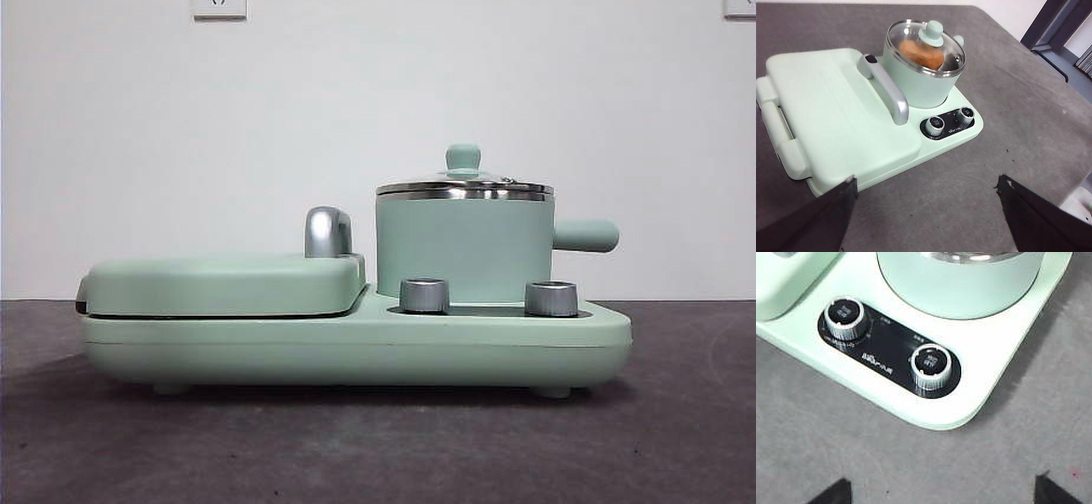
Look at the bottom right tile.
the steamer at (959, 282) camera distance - 37.7 cm
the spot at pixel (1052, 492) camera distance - 10.9 cm
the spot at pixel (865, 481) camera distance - 42.0 cm
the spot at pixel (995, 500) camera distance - 41.5 cm
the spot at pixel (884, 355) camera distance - 40.9 cm
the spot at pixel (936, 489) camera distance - 41.8 cm
